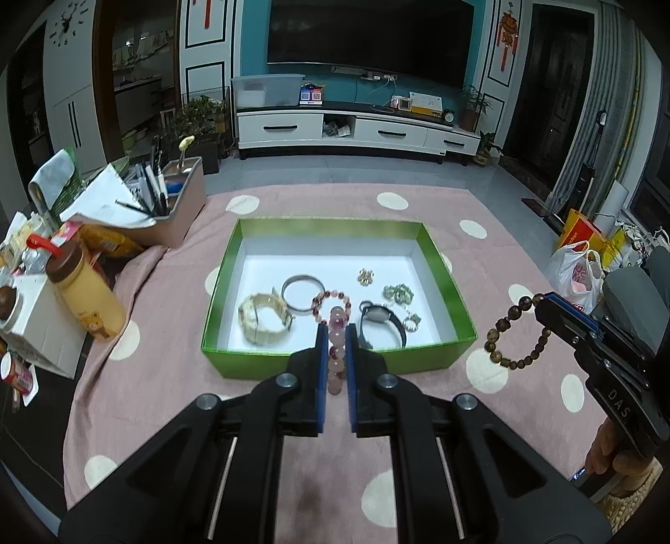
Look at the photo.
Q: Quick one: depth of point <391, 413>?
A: About 6.8 cm.
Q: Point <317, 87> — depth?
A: About 154.3 cm.
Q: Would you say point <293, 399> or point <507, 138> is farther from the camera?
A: Point <507, 138>.
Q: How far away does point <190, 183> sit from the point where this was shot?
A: About 40.8 cm.
